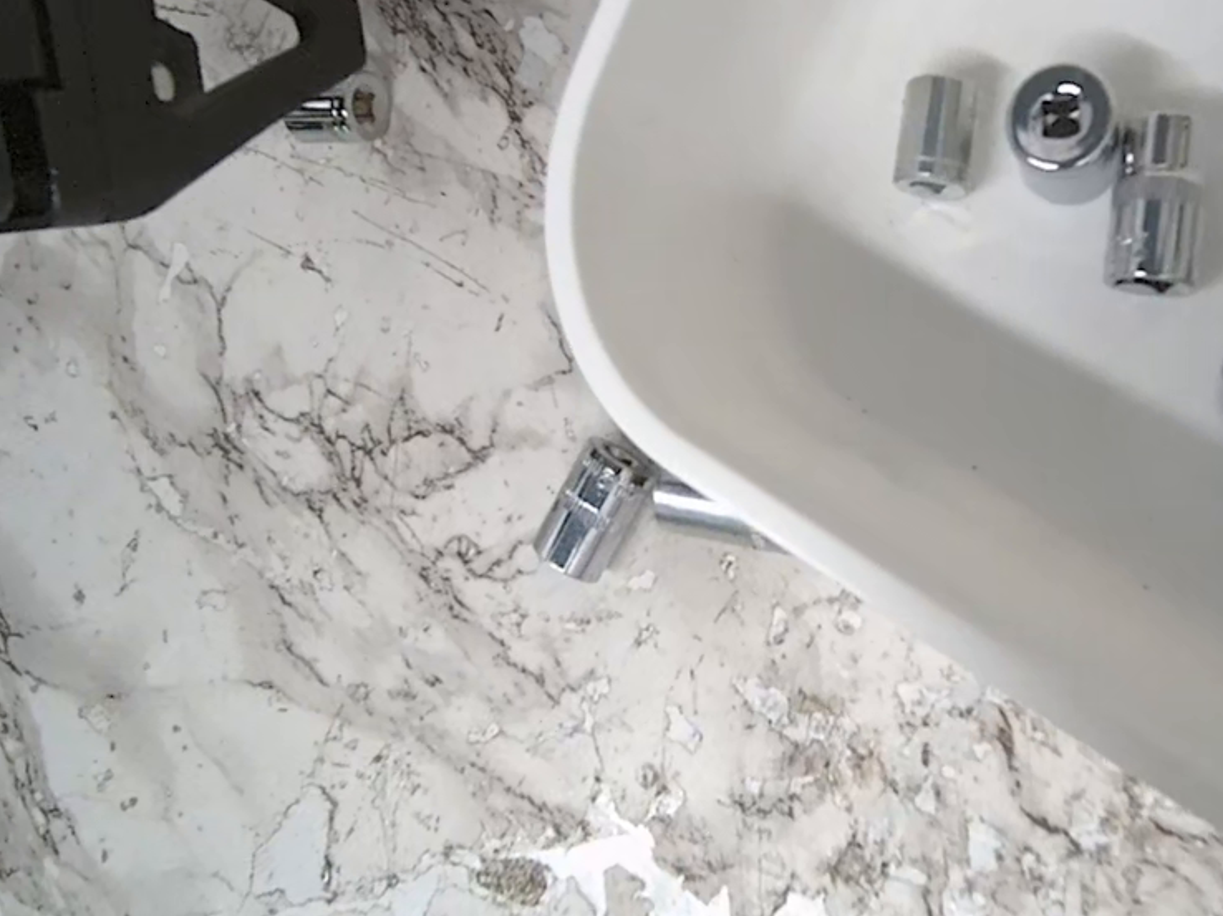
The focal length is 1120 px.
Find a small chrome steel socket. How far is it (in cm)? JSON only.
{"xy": [1159, 189], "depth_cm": 20.3}
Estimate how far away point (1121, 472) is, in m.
0.208
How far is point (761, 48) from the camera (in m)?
0.227
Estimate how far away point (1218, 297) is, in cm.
20.5
